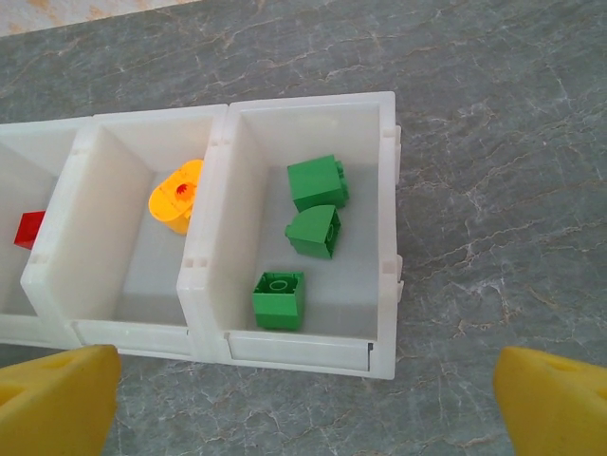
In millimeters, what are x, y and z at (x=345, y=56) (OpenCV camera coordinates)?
(39, -172, 377)

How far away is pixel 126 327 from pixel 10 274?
0.572ft

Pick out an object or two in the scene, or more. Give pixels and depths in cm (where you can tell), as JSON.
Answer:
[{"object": "red brick", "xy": [30, 230]}, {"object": "containers", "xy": [211, 204], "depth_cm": 24.2}]

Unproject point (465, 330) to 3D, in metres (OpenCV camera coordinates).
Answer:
(0.109, 0.072, 0.254)

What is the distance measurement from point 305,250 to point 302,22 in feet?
0.905

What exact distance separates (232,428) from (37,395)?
225 millimetres

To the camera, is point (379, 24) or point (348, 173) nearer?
point (348, 173)

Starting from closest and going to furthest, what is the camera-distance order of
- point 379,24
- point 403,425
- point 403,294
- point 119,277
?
point 403,425 < point 403,294 < point 119,277 < point 379,24

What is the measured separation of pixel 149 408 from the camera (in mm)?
279

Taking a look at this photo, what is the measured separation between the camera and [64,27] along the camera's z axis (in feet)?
1.674

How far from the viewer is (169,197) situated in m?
0.309

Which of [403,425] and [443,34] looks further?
[443,34]

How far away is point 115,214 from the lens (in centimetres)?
31.0

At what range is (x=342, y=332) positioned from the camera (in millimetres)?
268

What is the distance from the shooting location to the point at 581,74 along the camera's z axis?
31.2 centimetres

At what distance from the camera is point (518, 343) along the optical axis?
0.802 ft

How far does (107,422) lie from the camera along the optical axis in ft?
0.289

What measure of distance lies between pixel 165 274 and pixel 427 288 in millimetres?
215
